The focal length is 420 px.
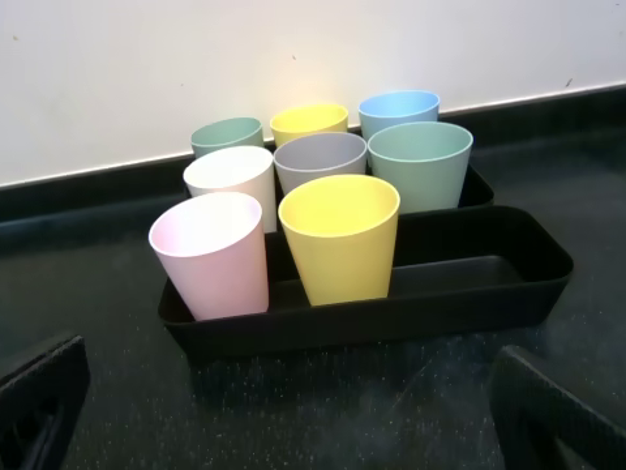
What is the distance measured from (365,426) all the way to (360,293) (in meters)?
0.078

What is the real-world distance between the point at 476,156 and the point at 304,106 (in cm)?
20.2

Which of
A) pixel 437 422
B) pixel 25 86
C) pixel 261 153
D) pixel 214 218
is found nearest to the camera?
pixel 437 422

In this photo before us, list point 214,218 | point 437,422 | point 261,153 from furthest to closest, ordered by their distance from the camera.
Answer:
point 261,153, point 214,218, point 437,422

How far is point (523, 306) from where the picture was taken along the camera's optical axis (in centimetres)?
27.3

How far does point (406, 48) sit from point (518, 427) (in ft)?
1.511

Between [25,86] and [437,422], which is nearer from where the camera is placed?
[437,422]

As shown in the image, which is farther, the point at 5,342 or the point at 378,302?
the point at 5,342

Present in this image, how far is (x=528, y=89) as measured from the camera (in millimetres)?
503

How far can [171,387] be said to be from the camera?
279mm

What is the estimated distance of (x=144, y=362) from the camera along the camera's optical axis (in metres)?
0.301

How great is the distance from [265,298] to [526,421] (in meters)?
0.234

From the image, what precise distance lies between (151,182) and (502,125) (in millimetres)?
425

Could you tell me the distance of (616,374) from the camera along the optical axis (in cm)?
25.5

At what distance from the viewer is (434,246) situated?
33.9 centimetres

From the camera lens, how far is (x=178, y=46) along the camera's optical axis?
45.7 cm

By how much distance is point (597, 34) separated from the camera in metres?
0.473

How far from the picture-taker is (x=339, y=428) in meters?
0.242

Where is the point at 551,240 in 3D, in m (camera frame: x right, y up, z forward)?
(0.152, -0.004, 0.290)

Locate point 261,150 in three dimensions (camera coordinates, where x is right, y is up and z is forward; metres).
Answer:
(-0.047, 0.075, 0.377)

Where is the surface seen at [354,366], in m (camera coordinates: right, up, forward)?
(0.026, -0.085, 0.279)

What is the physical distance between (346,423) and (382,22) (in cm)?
39.8

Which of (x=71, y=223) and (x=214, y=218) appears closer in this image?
(x=214, y=218)
